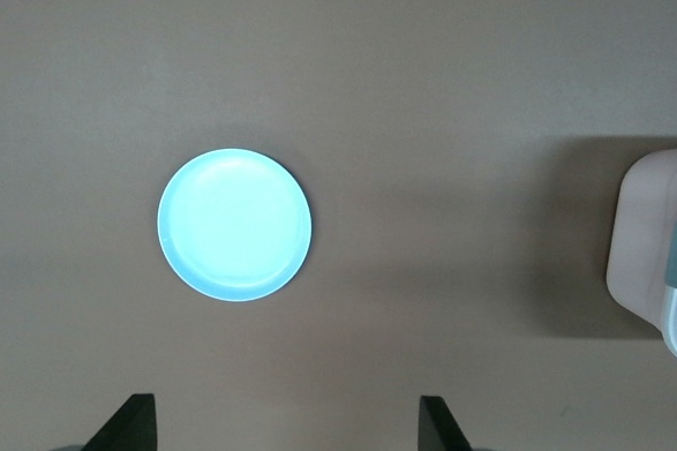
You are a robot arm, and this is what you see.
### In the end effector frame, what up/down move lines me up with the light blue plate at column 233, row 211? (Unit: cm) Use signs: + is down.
-7.7

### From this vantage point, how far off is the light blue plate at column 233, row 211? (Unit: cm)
54.9

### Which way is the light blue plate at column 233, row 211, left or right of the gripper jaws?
left

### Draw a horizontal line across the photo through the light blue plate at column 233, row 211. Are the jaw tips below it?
yes

